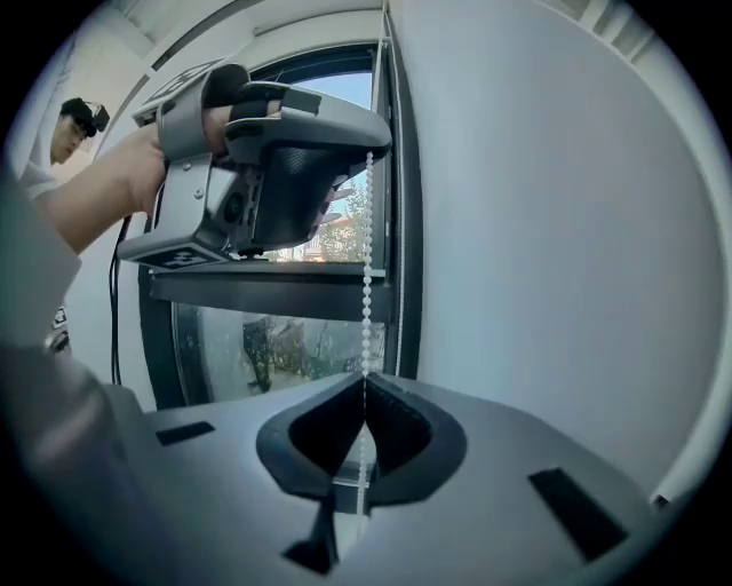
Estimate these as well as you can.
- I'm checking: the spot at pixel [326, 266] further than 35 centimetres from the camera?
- No.
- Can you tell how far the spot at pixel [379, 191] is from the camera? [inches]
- Roughly 10 inches from the viewpoint.
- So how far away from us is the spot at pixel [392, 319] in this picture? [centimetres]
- Roughly 27 centimetres from the viewpoint.
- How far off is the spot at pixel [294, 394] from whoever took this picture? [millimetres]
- Roughly 71 millimetres.
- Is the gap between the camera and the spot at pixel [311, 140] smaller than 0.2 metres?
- Yes.
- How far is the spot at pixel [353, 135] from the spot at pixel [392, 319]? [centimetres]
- I'd say 24 centimetres.
